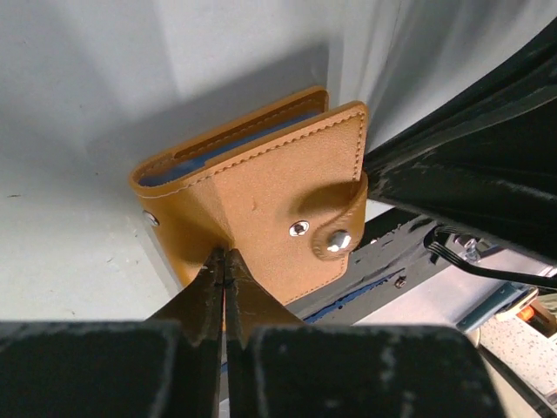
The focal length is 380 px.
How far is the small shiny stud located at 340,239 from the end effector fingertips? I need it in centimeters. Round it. 5 cm
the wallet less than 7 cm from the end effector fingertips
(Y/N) Y
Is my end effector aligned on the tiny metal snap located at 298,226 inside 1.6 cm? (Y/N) N
